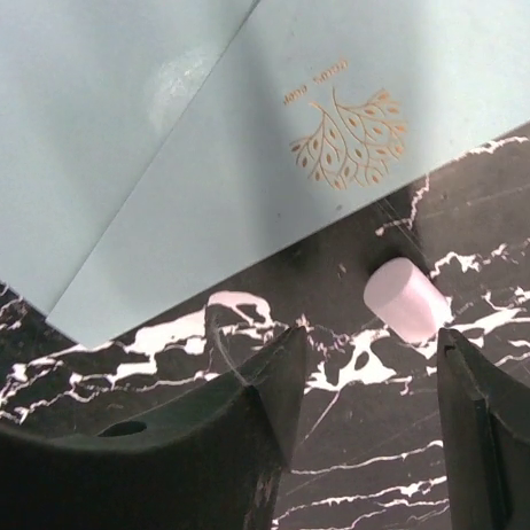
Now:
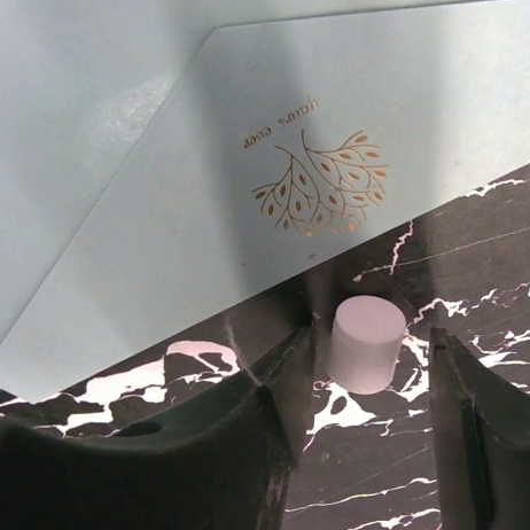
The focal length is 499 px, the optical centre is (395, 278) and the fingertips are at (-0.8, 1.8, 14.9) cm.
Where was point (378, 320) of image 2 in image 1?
[398, 278]
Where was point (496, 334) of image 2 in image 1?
[506, 290]
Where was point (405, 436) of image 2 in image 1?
[423, 395]
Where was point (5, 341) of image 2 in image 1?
[68, 288]
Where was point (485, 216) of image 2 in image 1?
[494, 172]
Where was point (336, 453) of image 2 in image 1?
[359, 412]
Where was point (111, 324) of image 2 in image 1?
[160, 273]
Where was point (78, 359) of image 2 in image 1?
[130, 307]
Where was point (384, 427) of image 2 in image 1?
[404, 385]
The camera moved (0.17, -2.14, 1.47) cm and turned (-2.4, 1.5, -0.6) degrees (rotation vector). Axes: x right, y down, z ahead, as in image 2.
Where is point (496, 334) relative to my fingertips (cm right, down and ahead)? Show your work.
Same point in image 1: (506, 290)
Lens distortion: small
Corrected for the turn = (506, 290) rotated by (2.4, -1.5, 0.6) degrees = (492, 270)
Parallax in y = 270 - 334 = -64 px
Pixels from centre = 270 - 278 = -8 px
Depth = (focal length * move down - pixels from centre * move ahead) / parallax = (499 * (-2.14) - (-8) * 1.47) / (-64) = (-1067.86 - (-11.76)) / (-64) = -1056.1 / (-64) = 16.5 cm
Right of the camera = (x - centre x) * depth / focal length = (496 - 395) * 16.5 / 499 = 3.3 cm
Down from the camera = (y - centre y) * depth / focal length = (334 - 278) * 16.5 / 499 = 1.9 cm
From the fingertips = (right, down, depth) - fingertips = (3.3, 1.9, 16.5) - (-0.8, 1.8, 14.9) = (4.1, 0.1, 1.6) cm
Is that point where the fingertips would close? maybe
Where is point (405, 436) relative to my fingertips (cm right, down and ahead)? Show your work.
Same point in image 1: (423, 395)
Lens distortion: small
Corrected for the turn = (423, 395) rotated by (2.4, -1.5, 0.6) degrees = (409, 373)
Parallax in y = 373 - 436 = -63 px
Pixels from centre = 373 - 278 = 95 px
Depth = (focal length * move down - pixels from centre * move ahead) / parallax = (499 * (-2.14) - 95 * 1.47) / (-63) = (-1067.86 - 139.65) / (-63) = -1207.51 / (-63) = 19.2 cm
Right of the camera = (x - centre x) * depth / focal length = (405 - 395) * 19.2 / 499 = 0.4 cm
Down from the camera = (y - centre y) * depth / focal length = (436 - 278) * 19.2 / 499 = 6.1 cm
From the fingertips = (right, down, depth) - fingertips = (0.4, 6.1, 19.2) - (-0.8, 1.8, 14.9) = (1.2, 4.3, 4.3) cm
Is that point where the fingertips would close? no
